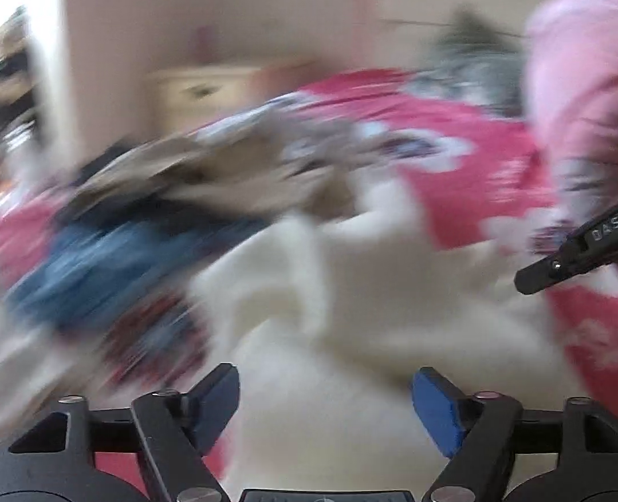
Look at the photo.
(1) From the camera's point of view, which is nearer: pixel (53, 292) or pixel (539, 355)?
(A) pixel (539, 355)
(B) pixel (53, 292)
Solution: A
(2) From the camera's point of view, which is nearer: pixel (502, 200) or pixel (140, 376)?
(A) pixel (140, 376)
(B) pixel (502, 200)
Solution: A
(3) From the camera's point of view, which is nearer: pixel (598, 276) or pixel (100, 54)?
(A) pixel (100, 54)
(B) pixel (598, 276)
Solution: B
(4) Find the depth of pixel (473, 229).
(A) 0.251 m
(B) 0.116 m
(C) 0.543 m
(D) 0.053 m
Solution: C
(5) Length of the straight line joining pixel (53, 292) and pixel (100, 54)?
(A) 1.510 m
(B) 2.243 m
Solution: A
